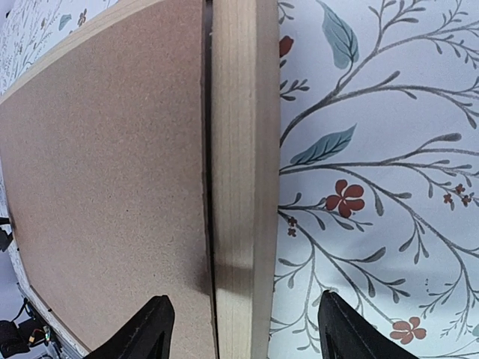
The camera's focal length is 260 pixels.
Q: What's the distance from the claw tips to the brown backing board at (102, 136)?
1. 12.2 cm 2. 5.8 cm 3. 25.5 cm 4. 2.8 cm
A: 1
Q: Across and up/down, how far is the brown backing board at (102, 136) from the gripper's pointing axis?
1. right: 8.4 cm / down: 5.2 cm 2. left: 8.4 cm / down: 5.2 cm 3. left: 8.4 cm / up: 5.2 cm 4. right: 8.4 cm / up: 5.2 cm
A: 3
